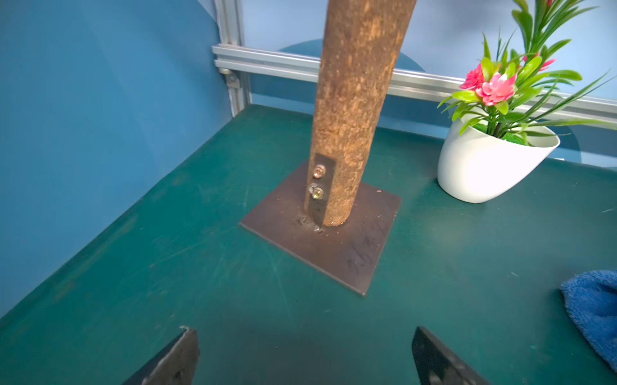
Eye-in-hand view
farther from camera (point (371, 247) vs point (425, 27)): point (425, 27)
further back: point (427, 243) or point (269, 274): point (427, 243)
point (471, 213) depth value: 0.25 m
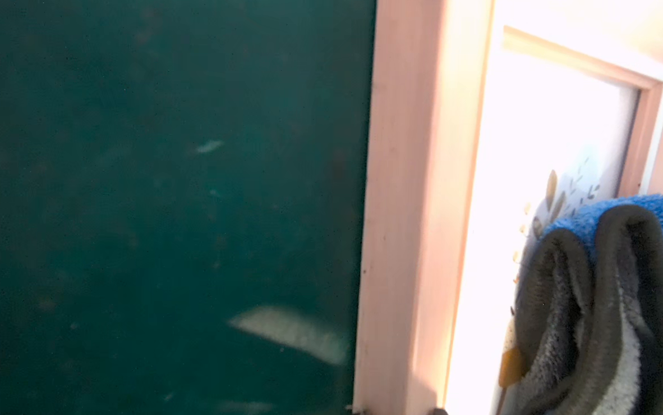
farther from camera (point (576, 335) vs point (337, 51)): point (576, 335)
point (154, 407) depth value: 0.08 m
